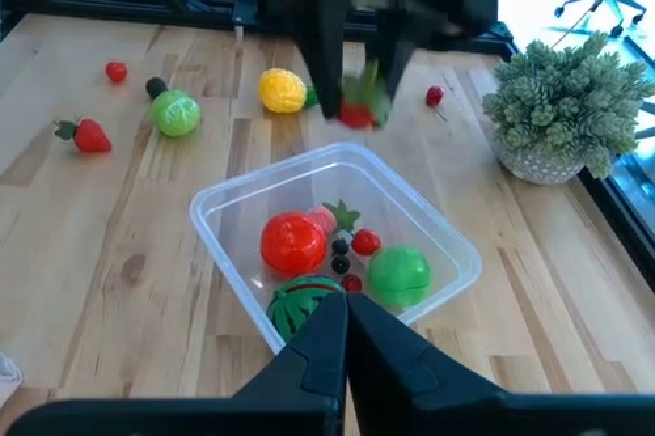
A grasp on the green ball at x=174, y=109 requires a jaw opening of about 5.1cm.
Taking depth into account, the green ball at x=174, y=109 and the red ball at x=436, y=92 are 34.1cm apart.
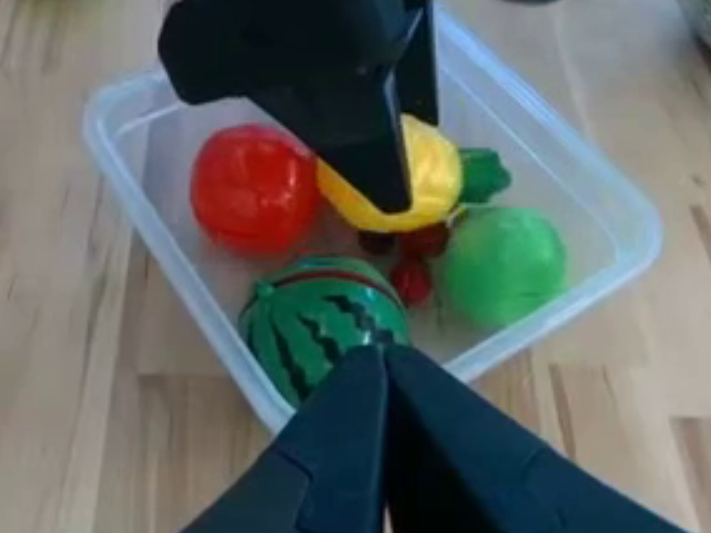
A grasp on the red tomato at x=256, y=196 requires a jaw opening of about 5.4cm.
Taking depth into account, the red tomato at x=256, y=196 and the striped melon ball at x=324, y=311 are 8.0cm apart.
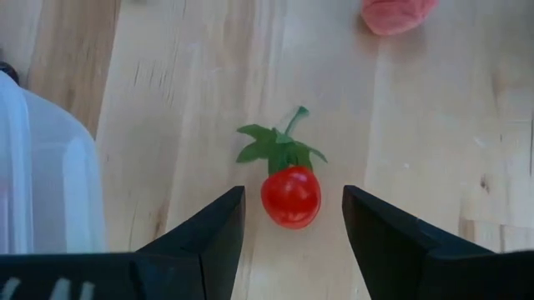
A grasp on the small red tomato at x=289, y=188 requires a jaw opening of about 2.4cm.
